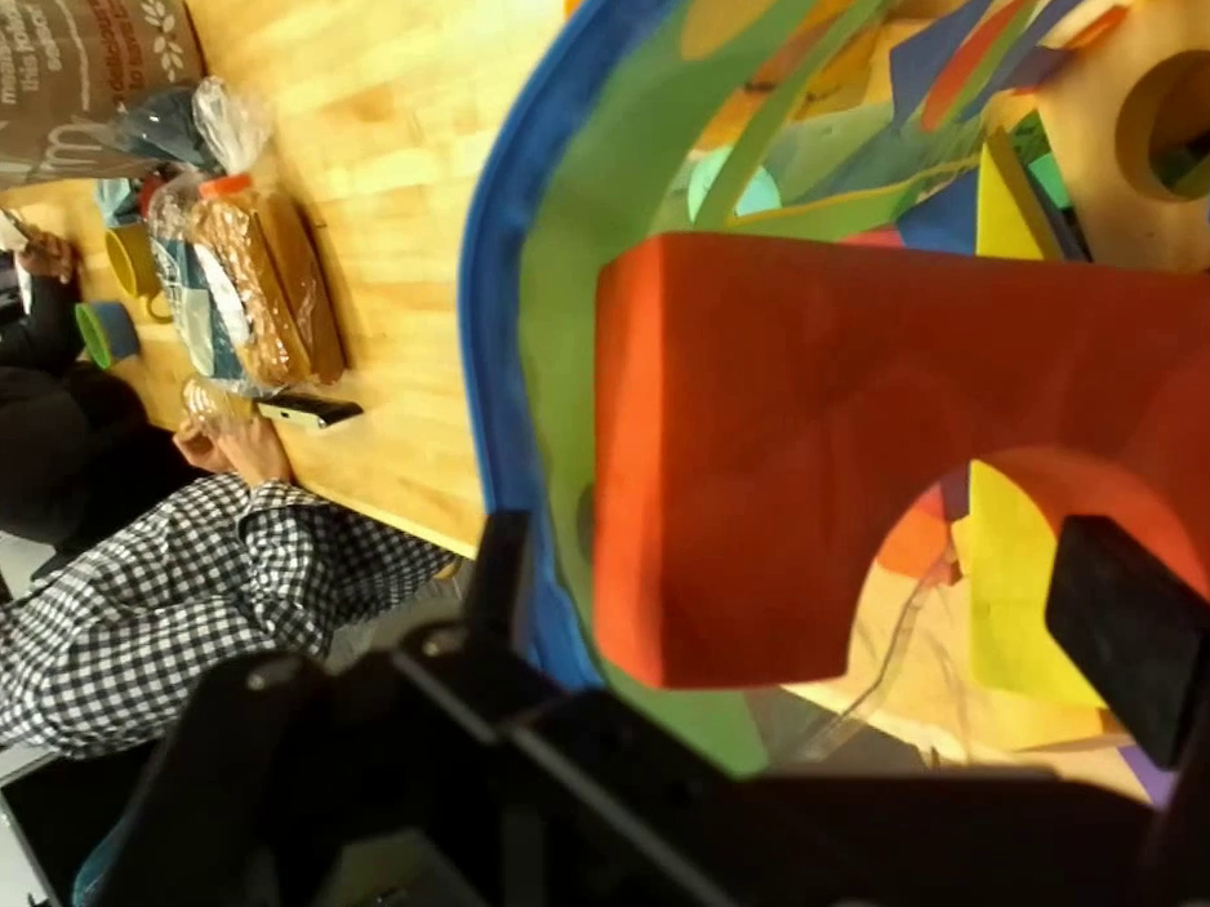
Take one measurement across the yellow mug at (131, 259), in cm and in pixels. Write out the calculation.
True size ≈ 10.4 cm
Endpoints: (123, 226), (146, 311)
Apparent size = √((146 − 123)² + (311 − 226)²) = 88 px
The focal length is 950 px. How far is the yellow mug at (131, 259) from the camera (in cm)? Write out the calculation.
Depth = focal length × true size / apparent size = 950 × 10.4 / 88 = 112.3 cm
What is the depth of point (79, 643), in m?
1.04
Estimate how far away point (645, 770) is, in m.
0.09
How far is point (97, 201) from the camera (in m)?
1.44
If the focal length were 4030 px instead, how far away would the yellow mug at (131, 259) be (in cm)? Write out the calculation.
Depth = focal length × true size / apparent size = 4030 × 10.4 / 88 = 476.3 cm
